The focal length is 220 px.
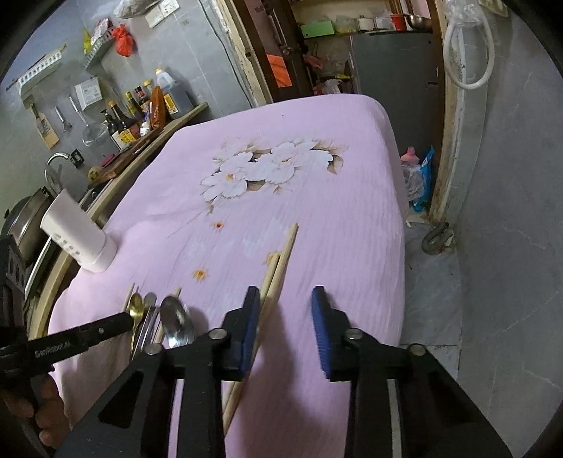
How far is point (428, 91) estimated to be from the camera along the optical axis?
27.09 inches

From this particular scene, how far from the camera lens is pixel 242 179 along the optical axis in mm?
247

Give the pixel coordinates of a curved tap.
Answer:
(59, 155)

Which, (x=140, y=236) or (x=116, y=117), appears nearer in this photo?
(x=140, y=236)

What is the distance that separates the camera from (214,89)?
680mm

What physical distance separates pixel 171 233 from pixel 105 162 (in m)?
0.99

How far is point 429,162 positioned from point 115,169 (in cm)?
128.4

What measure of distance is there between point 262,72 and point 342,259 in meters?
0.82

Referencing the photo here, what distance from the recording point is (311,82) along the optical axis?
4.240ft

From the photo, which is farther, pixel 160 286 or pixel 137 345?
pixel 160 286

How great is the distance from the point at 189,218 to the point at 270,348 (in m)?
0.17

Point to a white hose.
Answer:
(468,46)

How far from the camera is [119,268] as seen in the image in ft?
0.73

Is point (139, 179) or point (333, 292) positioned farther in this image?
point (139, 179)

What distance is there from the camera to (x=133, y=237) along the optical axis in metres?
0.25

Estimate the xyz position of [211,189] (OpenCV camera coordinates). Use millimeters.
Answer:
(-89, -60, 255)

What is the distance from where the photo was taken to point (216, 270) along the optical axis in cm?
16.8

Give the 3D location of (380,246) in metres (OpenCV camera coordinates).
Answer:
(0.069, 0.006, 0.142)

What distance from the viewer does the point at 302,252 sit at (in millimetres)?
154
